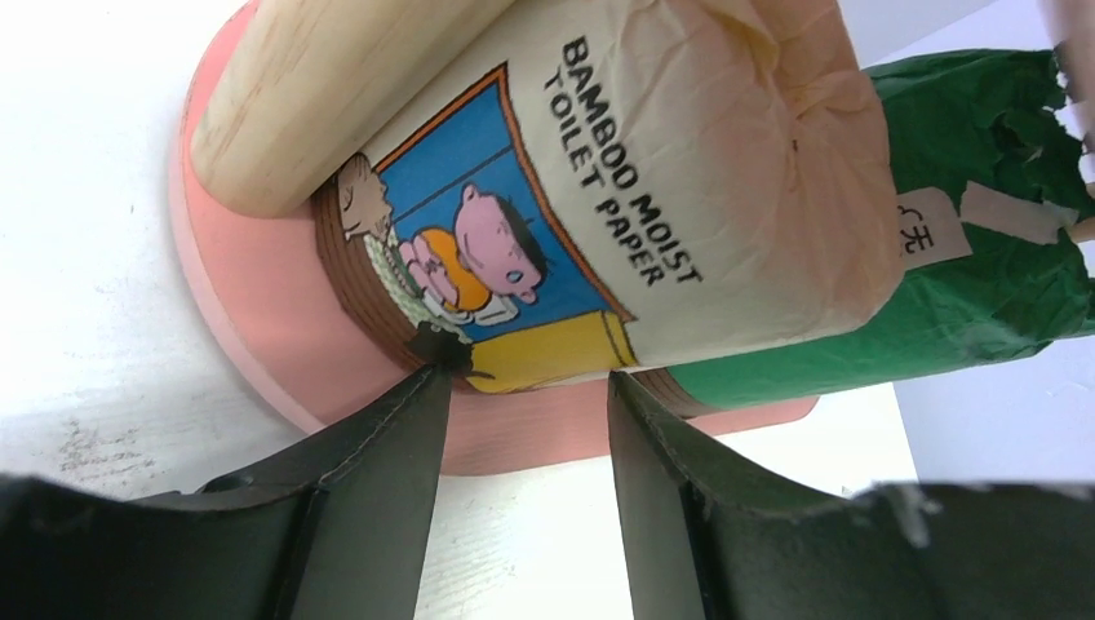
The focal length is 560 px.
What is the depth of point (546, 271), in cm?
10.5
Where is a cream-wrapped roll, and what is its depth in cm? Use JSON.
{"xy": [614, 207], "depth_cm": 8.9}
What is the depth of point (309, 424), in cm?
14.9
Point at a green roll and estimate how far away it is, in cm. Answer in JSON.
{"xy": [991, 300], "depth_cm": 14.4}
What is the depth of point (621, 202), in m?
0.09
